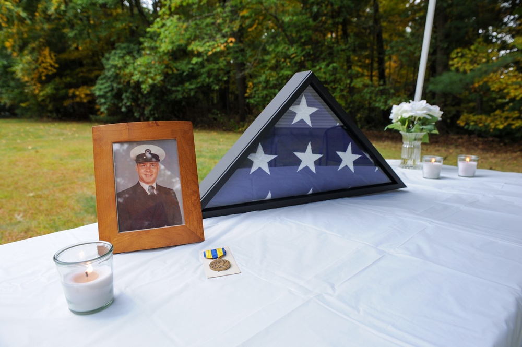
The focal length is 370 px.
> To grasp the clear glass vase at (411,150), what opening width is needed in inches?
2.9 in
> Work out how long the white flower bouquet at (415,117) is. (Unit: inches)
7.7 in
> For my lab report, what is the width of the framed photograph at (146,185) in inches?
7.5 in
> Quick check: width of the white card under medal at (221,273) in inches?
2.3 in
